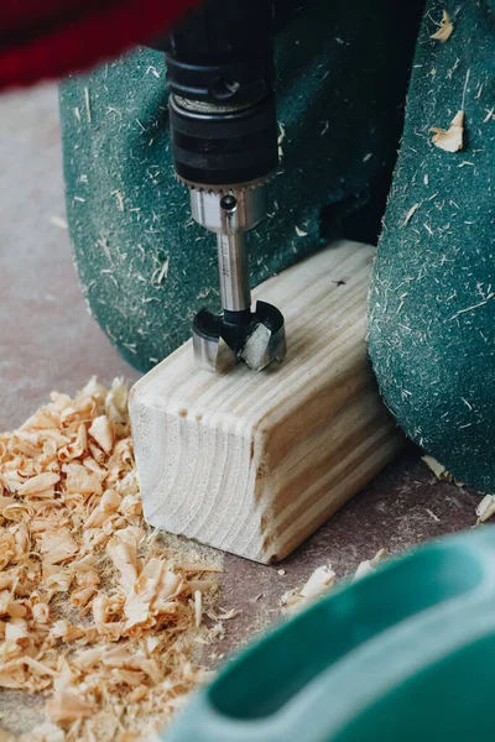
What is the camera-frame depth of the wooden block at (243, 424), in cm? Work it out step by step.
Edge pixels: (283, 270), (281, 560)
Actual span parallel to the image plane ≈ 11.5 cm
Apparent span = √((283 - 281)² + (560 - 270)²) = 290 px
Focal length ≈ 2000 px
Distance = focal length · actual span / apparent span = 2000 · 11.5 / 290 = 79.3 cm
